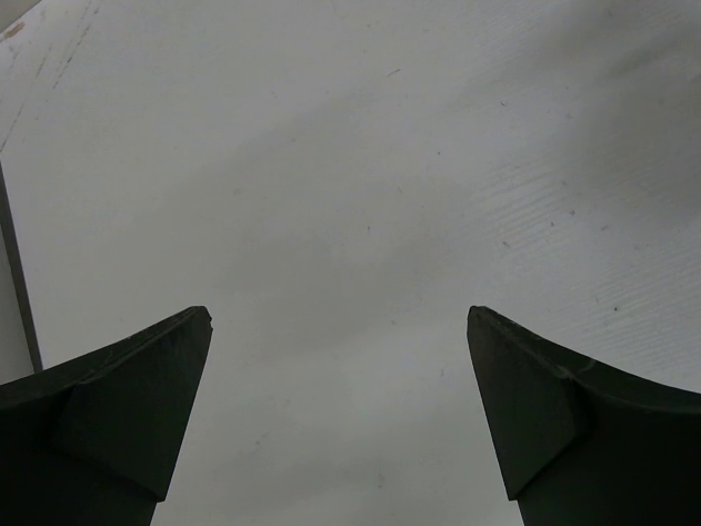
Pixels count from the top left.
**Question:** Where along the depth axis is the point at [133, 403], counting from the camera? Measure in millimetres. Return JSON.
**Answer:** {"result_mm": 100}

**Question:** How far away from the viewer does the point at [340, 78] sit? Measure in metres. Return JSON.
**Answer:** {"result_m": 0.328}

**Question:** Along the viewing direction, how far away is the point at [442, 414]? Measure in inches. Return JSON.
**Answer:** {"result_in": 11.0}

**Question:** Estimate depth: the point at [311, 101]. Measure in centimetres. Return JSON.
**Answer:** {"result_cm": 33.4}

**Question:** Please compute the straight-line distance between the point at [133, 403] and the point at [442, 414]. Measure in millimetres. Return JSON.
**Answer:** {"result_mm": 221}

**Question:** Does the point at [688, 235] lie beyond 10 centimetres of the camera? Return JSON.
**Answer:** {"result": true}

